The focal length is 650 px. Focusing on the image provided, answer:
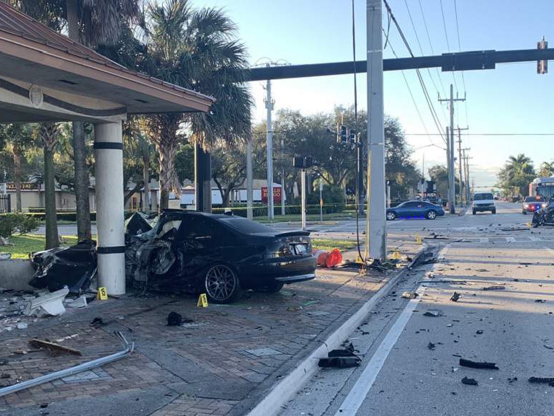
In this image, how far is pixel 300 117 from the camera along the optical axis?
5737 cm

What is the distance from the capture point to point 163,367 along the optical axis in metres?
6.52

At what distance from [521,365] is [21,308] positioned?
7.08 m

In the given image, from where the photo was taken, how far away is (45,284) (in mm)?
11464

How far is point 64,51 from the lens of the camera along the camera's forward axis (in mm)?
8118

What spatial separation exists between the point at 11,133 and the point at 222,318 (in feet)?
44.8

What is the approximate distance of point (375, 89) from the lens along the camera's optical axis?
15325 millimetres

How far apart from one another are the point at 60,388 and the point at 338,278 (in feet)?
27.7

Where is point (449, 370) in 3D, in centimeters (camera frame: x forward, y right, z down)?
(657, 177, 166)

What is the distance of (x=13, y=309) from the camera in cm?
985

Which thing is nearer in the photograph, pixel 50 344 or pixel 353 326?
pixel 50 344

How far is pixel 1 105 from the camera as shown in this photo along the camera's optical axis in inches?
368

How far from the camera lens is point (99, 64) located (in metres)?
8.74

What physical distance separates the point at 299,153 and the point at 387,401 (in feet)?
169

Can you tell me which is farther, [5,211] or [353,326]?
[5,211]

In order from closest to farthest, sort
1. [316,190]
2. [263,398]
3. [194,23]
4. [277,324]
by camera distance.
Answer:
[263,398] → [277,324] → [194,23] → [316,190]

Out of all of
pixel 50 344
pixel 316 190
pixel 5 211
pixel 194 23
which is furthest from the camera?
pixel 316 190

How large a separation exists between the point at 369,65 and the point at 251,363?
10.3 m

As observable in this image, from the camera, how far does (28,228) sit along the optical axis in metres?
28.0

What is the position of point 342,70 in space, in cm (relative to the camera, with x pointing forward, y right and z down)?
(1659, 169, -354)

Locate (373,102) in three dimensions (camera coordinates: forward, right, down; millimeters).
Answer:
(15349, 2301, -2505)

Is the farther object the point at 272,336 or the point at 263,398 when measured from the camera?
the point at 272,336

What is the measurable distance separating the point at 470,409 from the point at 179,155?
4323 cm
